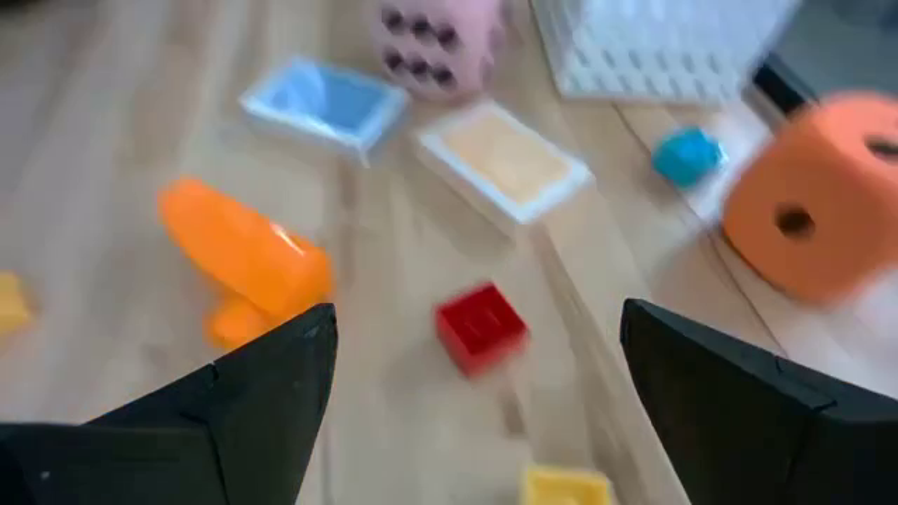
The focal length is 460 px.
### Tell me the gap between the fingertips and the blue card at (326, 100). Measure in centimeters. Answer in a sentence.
Measured from the fingertips, the blue card at (326, 100) is 24.3 cm away.

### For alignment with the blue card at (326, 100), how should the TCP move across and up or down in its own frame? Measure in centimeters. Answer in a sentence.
The alignment correction needed for the blue card at (326, 100) in gripper coordinates is 9.0 cm to the left and 4.2 cm up.

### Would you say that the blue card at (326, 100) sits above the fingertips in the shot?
Yes.

